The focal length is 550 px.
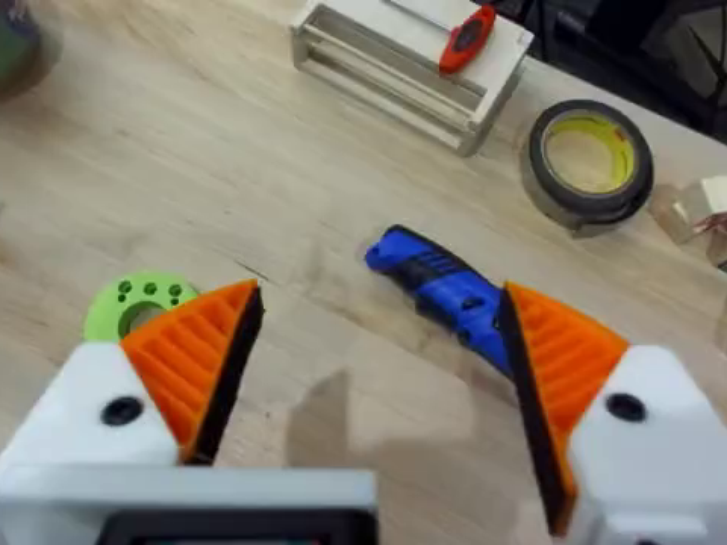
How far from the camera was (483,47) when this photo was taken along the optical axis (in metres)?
0.47

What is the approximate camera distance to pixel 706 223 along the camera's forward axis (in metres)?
0.45

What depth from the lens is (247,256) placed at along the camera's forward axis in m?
0.46

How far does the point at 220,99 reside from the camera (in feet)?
1.65

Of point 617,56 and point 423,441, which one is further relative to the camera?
point 617,56

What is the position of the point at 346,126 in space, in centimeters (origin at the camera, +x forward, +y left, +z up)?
(50.1, 1.6, 13.3)

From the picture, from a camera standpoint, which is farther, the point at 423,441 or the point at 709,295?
the point at 709,295

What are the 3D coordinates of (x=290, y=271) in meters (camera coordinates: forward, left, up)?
(0.456, 0.060, 0.001)

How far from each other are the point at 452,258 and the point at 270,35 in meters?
0.28

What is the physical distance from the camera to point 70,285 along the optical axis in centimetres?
44.3

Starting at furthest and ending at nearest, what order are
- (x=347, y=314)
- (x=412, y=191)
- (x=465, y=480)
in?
(x=412, y=191) > (x=347, y=314) > (x=465, y=480)

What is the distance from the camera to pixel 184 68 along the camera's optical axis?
511 mm

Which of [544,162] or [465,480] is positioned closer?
[465,480]

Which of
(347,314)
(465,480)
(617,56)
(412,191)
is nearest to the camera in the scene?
(465,480)

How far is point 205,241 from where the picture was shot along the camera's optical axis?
0.46 m

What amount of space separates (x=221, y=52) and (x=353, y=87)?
0.13 meters

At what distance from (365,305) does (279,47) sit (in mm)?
265

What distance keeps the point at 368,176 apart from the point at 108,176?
0.736ft

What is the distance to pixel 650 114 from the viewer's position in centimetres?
52.0

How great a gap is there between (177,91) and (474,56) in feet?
0.87

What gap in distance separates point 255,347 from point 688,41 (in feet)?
5.19

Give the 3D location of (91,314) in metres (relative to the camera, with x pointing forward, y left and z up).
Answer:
(0.419, 0.206, -0.032)

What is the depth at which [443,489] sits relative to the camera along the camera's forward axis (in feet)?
1.35
